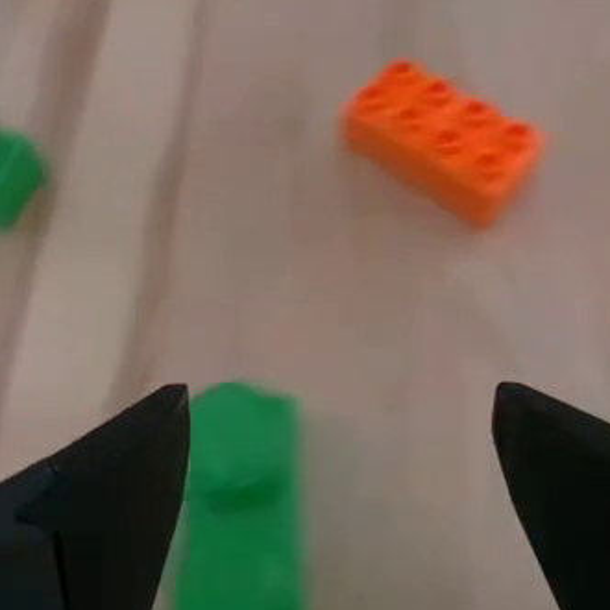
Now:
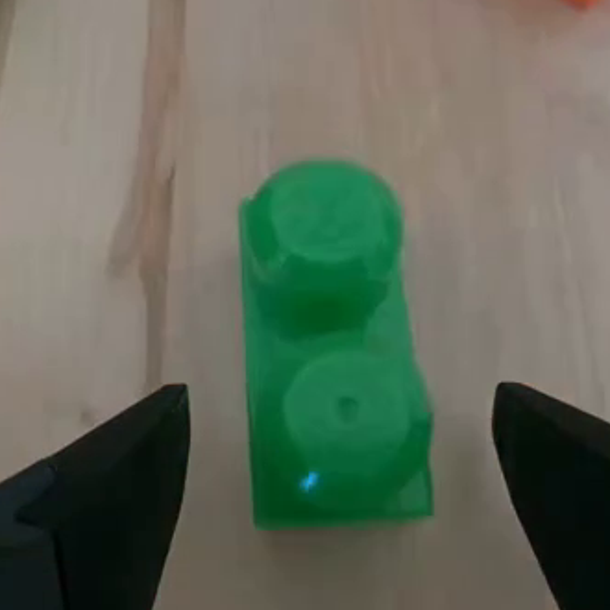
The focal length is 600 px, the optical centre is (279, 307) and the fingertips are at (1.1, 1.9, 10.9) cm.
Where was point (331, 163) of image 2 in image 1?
[236, 386]
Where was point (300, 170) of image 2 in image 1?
[214, 392]
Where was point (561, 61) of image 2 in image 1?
[459, 273]
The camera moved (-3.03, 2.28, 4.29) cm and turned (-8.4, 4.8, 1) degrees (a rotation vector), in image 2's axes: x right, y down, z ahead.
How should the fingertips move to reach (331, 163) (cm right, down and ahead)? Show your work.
Same point in image 1: (236, 386)
Lens distortion: small
With the camera's turn undone = (236, 386) rotated by (8.4, -4.8, -1) degrees = (186, 299)
Shift in x = 186 - 331 = -145 px
Pixels from centre = 186 - 279 = -93 px
Depth = (focal length * move right - pixels from centre * move ahead) / shift = (600 * (-3.03) - (-93) * 4.29) / (-145) = (-1818 - (-398.97)) / (-145) = -1419.03 / (-145) = 9.8 cm
Right of the camera = (x - centre x) * depth / focal length = (331 - 279) * 9.8 / 600 = 0.8 cm
Down from the camera = (y - centre y) * depth / focal length = (163 - 307) * 9.8 / 600 = -2.4 cm
From the fingertips = (right, down, depth) - fingertips = (0.8, -2.4, 9.8) - (1.1, 1.9, 10.9) = (-0.3, -4.3, -1.1) cm
Is that point where the fingertips would close? no
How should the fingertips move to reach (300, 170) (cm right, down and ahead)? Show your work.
Same point in image 1: (214, 392)
Lens distortion: small
With the camera's turn undone = (214, 392) rotated by (8.4, -4.8, -1) degrees = (164, 305)
Shift in x = 164 - 300 = -136 px
Pixels from centre = 164 - 279 = -115 px
Depth = (focal length * move right - pixels from centre * move ahead) / shift = (600 * (-3.03) - (-115) * 4.29) / (-136) = (-1818 - (-493.35)) / (-136) = -1324.65 / (-136) = 9.7 cm
Right of the camera = (x - centre x) * depth / focal length = (300 - 279) * 9.7 / 600 = 0.3 cm
Down from the camera = (y - centre y) * depth / focal length = (170 - 307) * 9.7 / 600 = -2.2 cm
From the fingertips = (right, down, depth) - fingertips = (0.3, -2.2, 9.7) - (1.1, 1.9, 10.9) = (-0.8, -4.1, -1.2) cm
Is that point where the fingertips would close? no
